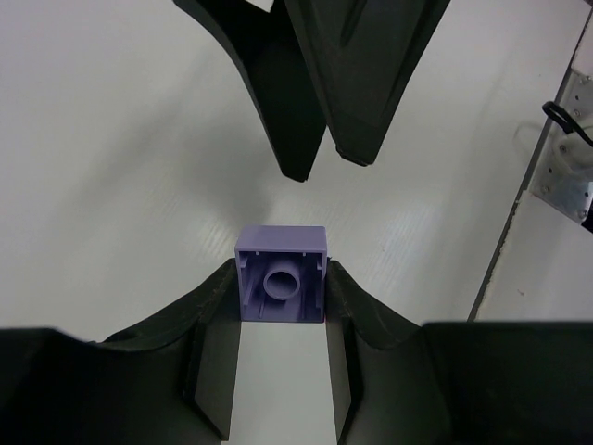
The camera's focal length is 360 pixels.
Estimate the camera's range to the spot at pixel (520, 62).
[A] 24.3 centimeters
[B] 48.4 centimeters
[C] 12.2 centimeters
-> B
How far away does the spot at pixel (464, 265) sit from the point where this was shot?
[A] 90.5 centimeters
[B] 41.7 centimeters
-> B
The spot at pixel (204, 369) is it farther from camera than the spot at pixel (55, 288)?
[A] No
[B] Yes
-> A
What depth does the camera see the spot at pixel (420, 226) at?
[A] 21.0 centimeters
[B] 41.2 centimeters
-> B
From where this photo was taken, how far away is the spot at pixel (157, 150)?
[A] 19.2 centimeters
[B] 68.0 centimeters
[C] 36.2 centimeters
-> C
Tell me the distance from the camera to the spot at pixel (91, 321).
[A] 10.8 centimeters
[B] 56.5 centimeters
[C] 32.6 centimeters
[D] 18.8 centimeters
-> C
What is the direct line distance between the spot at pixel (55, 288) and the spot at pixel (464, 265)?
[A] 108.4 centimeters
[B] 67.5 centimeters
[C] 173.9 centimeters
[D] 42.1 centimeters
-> D
